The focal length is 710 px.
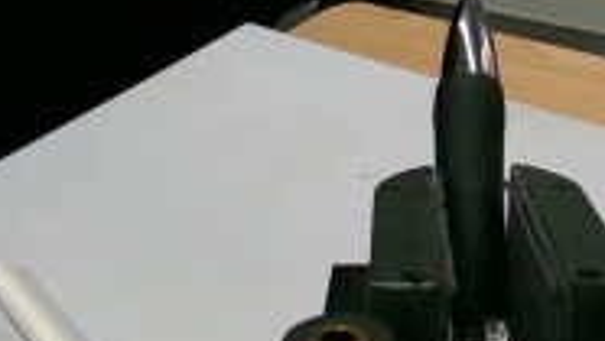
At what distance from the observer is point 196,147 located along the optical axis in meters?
0.426

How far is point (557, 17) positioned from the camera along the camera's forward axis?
1.449 m

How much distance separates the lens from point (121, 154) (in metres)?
0.441

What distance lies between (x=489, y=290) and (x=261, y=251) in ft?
0.839

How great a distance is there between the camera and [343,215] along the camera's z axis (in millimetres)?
341

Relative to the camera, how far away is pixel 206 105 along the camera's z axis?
0.466 meters

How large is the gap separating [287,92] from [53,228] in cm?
15.6

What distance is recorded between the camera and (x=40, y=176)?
0.443 meters

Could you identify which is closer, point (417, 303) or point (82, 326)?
point (417, 303)

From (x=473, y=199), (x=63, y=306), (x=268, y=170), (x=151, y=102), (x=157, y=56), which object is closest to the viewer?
(x=473, y=199)

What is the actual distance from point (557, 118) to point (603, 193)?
0.067 metres

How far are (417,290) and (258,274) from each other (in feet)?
0.851

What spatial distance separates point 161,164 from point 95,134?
0.231ft

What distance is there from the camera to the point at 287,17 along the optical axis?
4.576 ft

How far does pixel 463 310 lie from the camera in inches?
3.32

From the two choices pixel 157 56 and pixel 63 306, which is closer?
pixel 63 306

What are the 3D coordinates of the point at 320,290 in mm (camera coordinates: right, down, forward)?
(8, 52, 305)

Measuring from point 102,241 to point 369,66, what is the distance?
0.639 ft

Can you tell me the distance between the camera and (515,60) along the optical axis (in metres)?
0.456

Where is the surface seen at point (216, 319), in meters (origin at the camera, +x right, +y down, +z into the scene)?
(-0.035, 0.063, 0.307)

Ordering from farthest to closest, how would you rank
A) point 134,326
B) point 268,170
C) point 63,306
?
point 268,170 > point 63,306 > point 134,326

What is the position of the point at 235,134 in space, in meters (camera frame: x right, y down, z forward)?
(-0.037, -0.021, 0.427)

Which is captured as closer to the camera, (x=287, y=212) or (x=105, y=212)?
(x=287, y=212)
